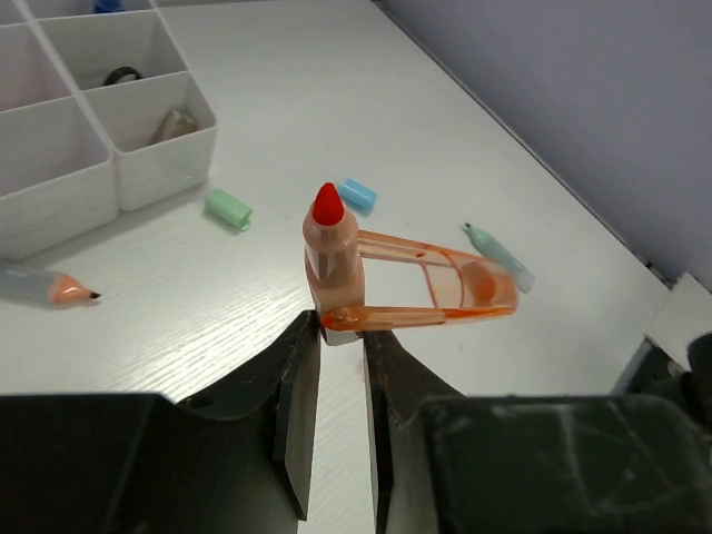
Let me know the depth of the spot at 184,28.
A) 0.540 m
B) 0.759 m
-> A) 0.540 m
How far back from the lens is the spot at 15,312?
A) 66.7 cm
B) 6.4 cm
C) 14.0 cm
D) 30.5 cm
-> D) 30.5 cm
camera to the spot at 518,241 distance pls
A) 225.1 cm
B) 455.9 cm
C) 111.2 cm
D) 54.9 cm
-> D) 54.9 cm
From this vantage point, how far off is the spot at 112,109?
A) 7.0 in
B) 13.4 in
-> B) 13.4 in
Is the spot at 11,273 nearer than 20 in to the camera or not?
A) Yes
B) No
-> A) Yes
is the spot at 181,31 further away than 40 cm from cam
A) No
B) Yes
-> B) Yes
